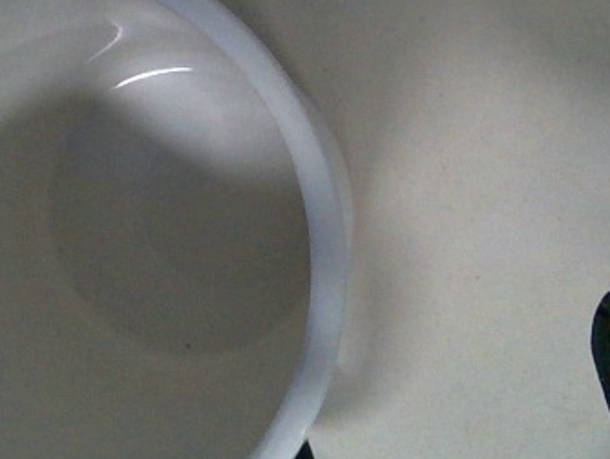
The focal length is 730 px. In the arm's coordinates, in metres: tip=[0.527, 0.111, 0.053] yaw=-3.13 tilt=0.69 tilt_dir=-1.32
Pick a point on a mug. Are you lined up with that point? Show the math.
Mug: pixel (88, 158)
Where the gripper would land, going straight down: (289, 311)
Error right in the picture: about -0.061 m
Error up in the picture: about 0.032 m
Picture right, in the arm's axes = (cos(yaw), sin(yaw)) = (cos(-3.13), sin(-3.13)) = (-1.000, -0.012)
Picture up, in the arm's axes = (-sin(yaw), cos(yaw)) = (0.012, -1.000)
Move = error right * picture right + error up * picture up = -0.061 * (-1.000, -0.012) + 0.032 * (0.012, -1.000) = (0.061, -0.031) m
New position = tip + move = (0.527, 0.111) + (0.061, -0.031) = (0.588, 0.080) m
Distance to move = sqrt(0.061^2 + (-0.031)^2) = 0.068 m
Lined up (within 0.02 m)? 0.068 >= 0.02, so no
